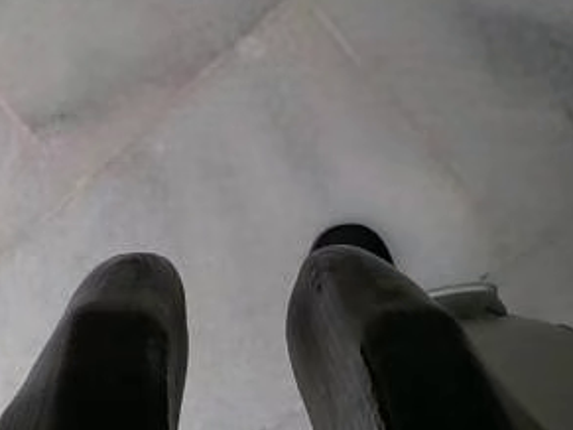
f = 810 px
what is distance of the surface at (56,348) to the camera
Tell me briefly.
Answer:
It's 7.3 cm away.
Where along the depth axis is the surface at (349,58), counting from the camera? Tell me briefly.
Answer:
The depth is 66.5 cm.
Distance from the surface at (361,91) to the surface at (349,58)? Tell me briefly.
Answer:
Close to 2.9 cm.
